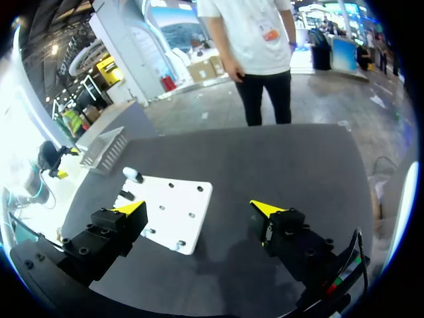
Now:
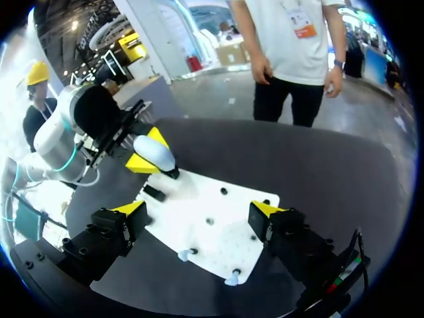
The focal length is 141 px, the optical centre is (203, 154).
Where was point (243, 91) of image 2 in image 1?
[215, 105]
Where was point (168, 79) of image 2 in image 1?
[145, 101]
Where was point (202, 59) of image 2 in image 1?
[176, 78]
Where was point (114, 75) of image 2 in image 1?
[95, 100]
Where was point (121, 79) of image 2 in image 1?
[101, 104]
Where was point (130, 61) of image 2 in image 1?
[108, 85]
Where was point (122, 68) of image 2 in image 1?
[102, 93]
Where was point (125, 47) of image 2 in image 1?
[103, 71]
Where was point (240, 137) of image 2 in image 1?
[188, 145]
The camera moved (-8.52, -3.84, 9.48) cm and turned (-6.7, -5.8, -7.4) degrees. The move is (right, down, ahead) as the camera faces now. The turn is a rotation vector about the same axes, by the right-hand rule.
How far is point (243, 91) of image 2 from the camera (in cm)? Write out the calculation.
Match in image 1: (215, 105)
Lens distortion: too large to triangulate
Estimated depth ≈ 184.2 cm
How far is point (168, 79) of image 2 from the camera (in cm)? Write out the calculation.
Match in image 1: (145, 101)
Lens distortion: too large to triangulate
Estimated depth ≈ 333.3 cm
